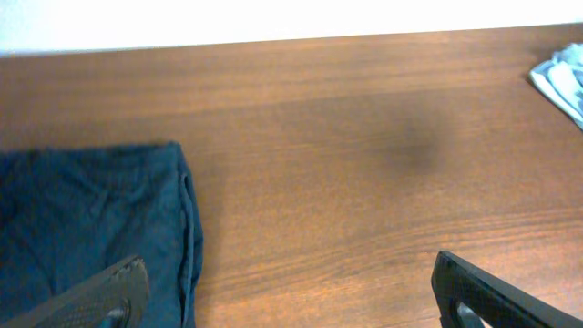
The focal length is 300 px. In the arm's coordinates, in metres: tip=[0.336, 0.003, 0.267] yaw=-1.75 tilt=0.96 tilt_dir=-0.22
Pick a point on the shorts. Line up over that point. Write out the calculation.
Shorts: at (91, 227)
Going straight down, the gripper lands at: (276, 310)
Error right in the picture ≈ -0.209 m
Error up in the picture ≈ 0.078 m
Picture right, in the arm's axes = (cos(yaw), sin(yaw)) = (cos(-1.75), sin(-1.75)) = (-0.178, -0.984)
Picture up, in the arm's axes = (-sin(yaw), cos(yaw)) = (0.984, -0.178)
Move = error right × picture right + error up × picture up = -0.209 × (-0.178, -0.984) + 0.078 × (0.984, -0.178) = (0.114, 0.192) m
Goal = tip + move = (0.336, 0.003) + (0.114, 0.192) = (0.450, 0.195) m
Distance to move = √(0.114² + 0.192²) = 0.223 m
Lined up to begin with (within 0.02 m)? 0.223 ≥ 0.02, so no
